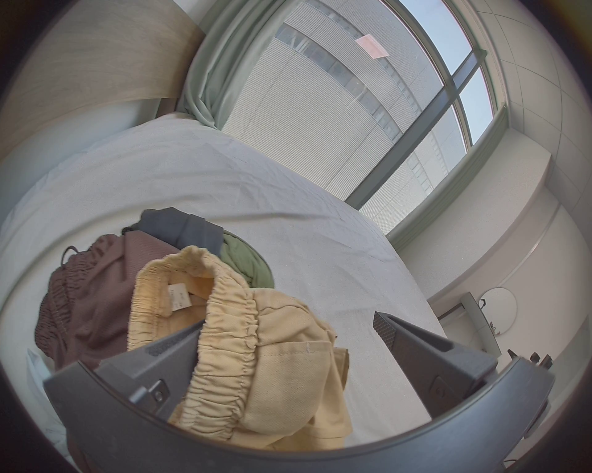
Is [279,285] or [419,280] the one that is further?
[419,280]

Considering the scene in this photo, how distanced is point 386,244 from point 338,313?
1114 mm

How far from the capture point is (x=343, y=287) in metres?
0.442

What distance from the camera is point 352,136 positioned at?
1110mm

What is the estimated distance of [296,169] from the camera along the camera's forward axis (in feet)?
4.016

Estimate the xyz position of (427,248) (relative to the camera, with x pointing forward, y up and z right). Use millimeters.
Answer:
(1676, -143, 1689)

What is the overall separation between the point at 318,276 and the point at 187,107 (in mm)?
1037

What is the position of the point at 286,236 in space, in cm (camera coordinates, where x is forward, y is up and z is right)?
(44.8, 0.2, -2.4)

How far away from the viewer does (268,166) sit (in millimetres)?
806

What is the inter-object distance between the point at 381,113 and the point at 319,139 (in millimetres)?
588

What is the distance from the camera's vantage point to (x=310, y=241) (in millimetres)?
508

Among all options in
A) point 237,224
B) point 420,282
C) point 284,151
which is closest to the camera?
point 237,224

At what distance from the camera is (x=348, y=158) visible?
124.2cm

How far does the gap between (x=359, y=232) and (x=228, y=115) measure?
3.580ft

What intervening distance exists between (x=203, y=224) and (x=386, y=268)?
0.892 m

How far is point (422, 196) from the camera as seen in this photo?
155.1cm

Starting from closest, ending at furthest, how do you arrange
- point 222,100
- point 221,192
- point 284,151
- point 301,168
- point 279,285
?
1. point 279,285
2. point 221,192
3. point 222,100
4. point 284,151
5. point 301,168

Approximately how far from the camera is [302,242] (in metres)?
0.477

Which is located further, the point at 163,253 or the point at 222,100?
the point at 222,100

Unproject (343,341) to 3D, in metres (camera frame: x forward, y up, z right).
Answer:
(0.304, -0.231, 0.106)

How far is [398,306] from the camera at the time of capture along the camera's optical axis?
574mm

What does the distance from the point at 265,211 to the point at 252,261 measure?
0.233 metres

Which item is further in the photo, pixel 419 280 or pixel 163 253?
pixel 419 280
